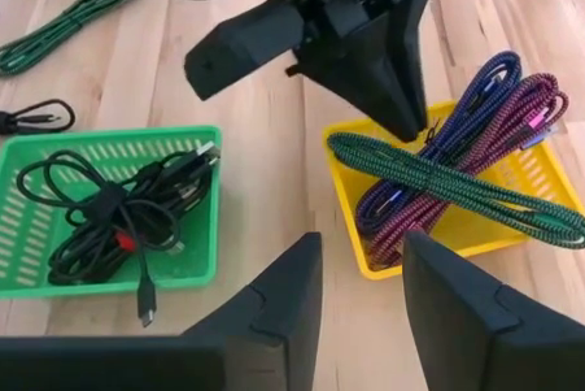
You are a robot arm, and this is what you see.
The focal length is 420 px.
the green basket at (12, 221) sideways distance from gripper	22.6 centimetres to the left
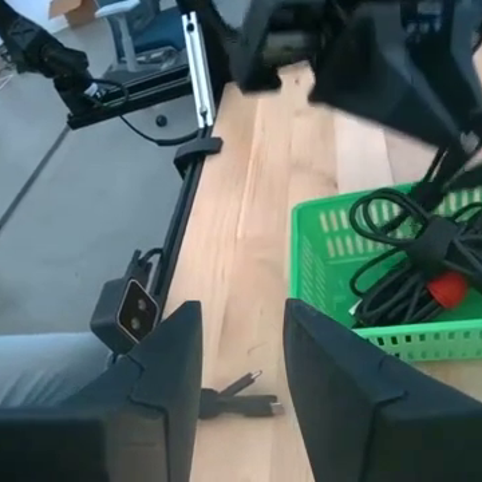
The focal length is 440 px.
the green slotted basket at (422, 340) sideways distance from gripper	10.4 centimetres to the right
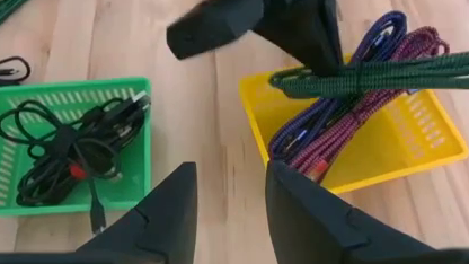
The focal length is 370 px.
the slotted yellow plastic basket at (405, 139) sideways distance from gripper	17.6 centimetres to the right
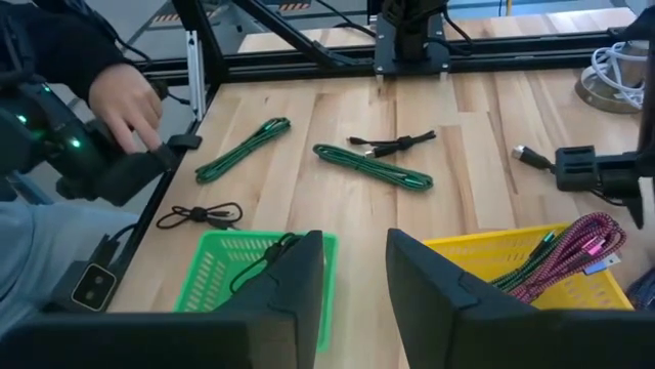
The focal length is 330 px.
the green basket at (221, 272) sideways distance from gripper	13.0 centimetres to the left
